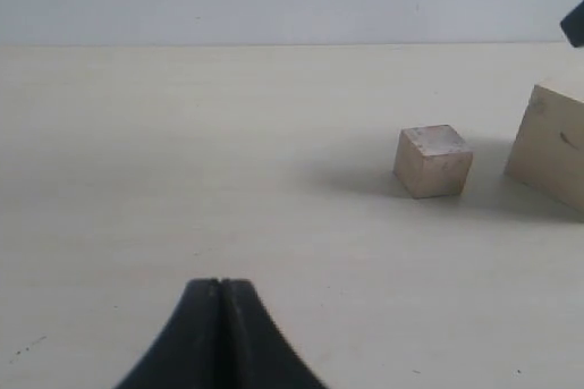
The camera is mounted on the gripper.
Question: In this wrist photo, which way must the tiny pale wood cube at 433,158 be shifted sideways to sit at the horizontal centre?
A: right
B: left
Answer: B: left

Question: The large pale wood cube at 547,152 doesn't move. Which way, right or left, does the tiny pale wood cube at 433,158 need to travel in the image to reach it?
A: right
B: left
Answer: A: right

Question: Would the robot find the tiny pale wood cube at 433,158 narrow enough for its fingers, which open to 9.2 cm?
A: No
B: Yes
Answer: B: Yes

